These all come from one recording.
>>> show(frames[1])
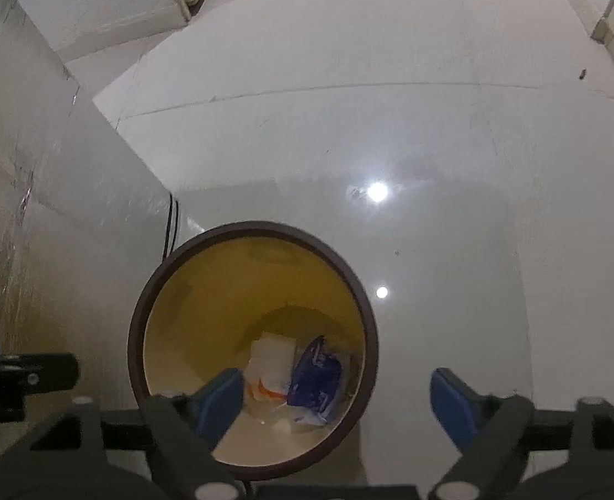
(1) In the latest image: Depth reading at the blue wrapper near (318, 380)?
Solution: Approximately 22.5 in.
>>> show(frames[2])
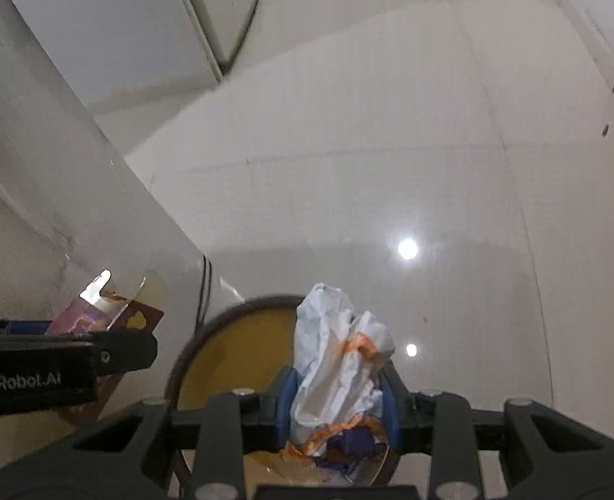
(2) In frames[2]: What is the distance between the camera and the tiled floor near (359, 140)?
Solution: Approximately 34.0 in.
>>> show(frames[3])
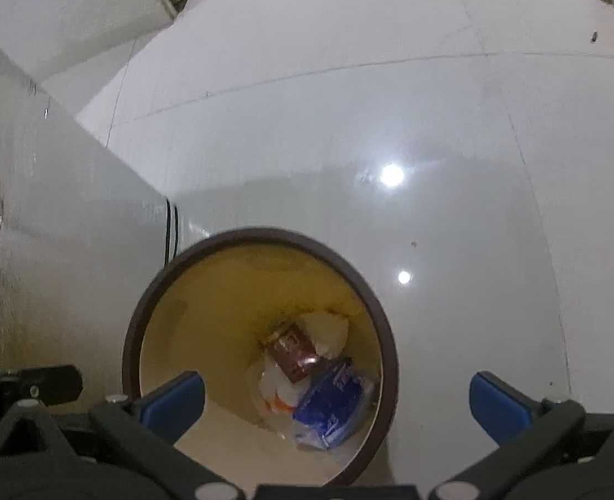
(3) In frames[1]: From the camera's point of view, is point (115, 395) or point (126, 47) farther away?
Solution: Point (126, 47).
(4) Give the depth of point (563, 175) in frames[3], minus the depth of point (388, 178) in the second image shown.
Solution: -8.8 in.
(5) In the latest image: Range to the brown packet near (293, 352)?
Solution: Approximately 21.0 in.
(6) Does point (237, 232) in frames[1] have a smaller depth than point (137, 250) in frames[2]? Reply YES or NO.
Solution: YES.
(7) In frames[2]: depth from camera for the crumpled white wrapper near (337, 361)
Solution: Approximately 5.0 in.
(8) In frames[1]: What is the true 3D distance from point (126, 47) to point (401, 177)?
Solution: Approximately 33.6 in.
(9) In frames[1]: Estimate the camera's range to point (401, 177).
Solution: Approximately 27.8 in.
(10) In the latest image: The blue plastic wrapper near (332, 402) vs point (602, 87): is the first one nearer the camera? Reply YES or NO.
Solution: YES.
